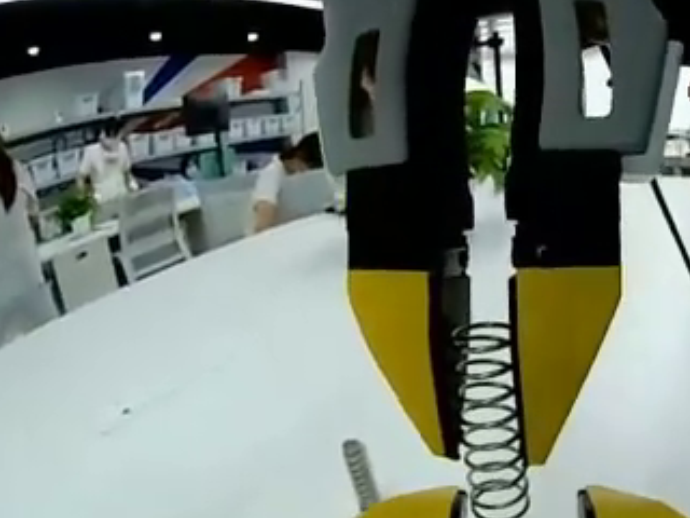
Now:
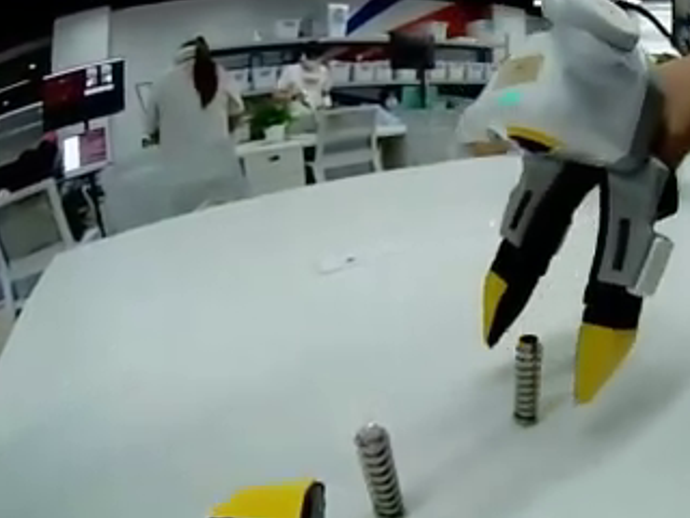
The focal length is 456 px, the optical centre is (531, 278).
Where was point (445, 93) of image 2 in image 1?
[244, 153]
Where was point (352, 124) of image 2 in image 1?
[152, 203]
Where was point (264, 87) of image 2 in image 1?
[68, 173]
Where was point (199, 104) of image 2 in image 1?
[2, 208]
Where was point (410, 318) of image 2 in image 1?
[182, 492]
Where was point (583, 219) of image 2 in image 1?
hidden
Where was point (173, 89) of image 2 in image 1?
out of view
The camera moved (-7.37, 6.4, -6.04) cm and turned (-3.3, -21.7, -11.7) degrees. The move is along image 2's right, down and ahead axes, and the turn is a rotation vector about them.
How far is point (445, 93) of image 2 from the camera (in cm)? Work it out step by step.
In image 1: (244, 153)
Lens distortion: too large to triangulate
Estimated depth ≈ 581.0 cm
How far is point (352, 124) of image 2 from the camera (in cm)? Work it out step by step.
In image 1: (152, 203)
Lens distortion: too large to triangulate
Estimated depth ≈ 284.2 cm
